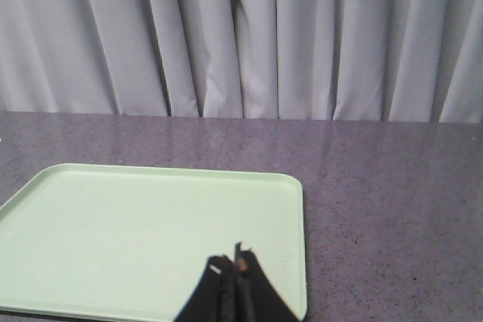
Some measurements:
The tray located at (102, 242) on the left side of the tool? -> yes
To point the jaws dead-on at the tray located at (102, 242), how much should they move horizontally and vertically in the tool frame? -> 14.4 centimetres left, 15.5 centimetres down
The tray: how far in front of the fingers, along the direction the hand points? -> 29.3 centimetres
